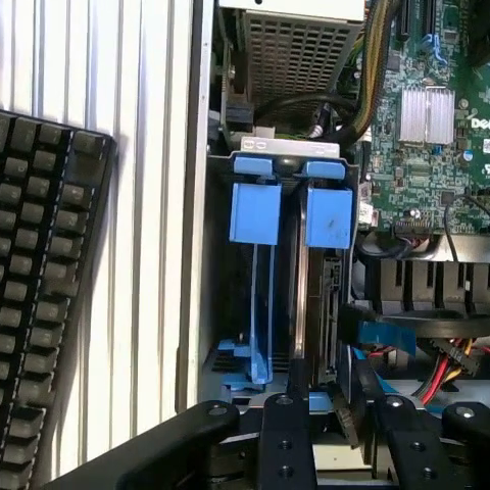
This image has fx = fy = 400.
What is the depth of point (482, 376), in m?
0.252
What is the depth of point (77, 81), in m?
0.323
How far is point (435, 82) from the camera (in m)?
0.328
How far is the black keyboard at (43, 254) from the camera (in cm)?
30.0
